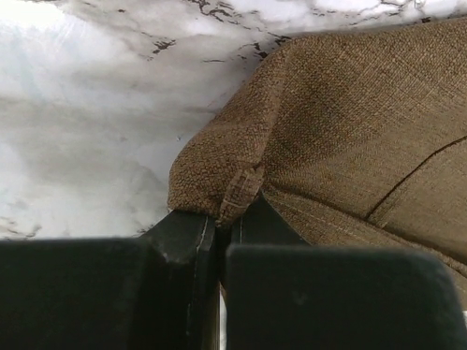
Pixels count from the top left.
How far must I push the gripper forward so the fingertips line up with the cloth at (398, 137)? Around 1.8 cm
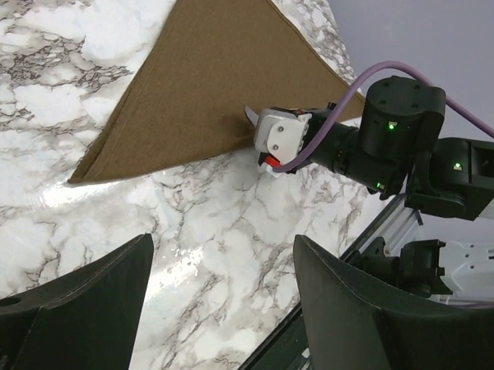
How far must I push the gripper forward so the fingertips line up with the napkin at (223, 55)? Around 38.3 cm
